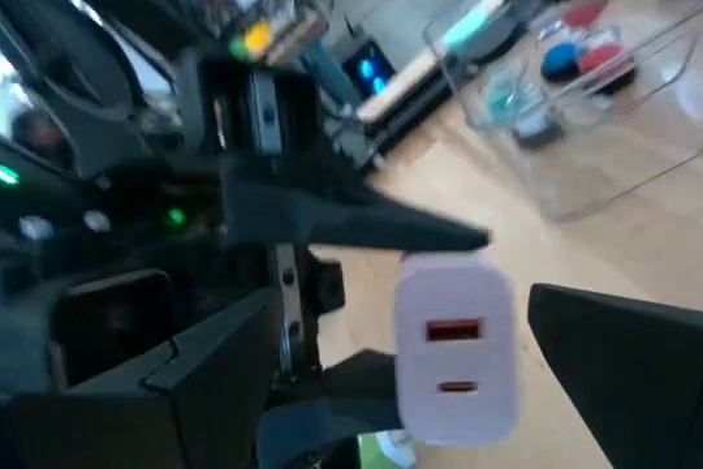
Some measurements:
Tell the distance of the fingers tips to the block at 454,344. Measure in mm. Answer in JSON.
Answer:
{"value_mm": 16}
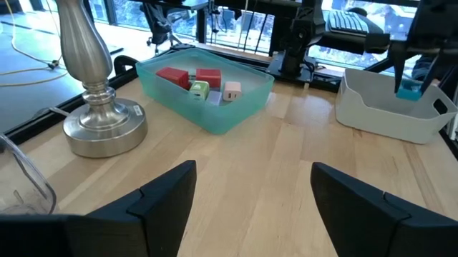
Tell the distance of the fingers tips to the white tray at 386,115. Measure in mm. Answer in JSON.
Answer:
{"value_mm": 445}
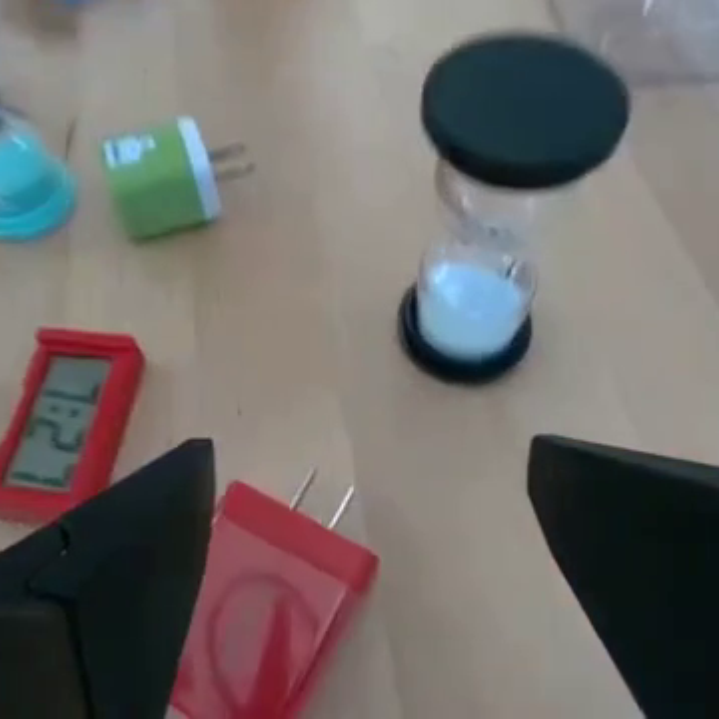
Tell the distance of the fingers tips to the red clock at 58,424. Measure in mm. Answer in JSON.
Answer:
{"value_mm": 135}
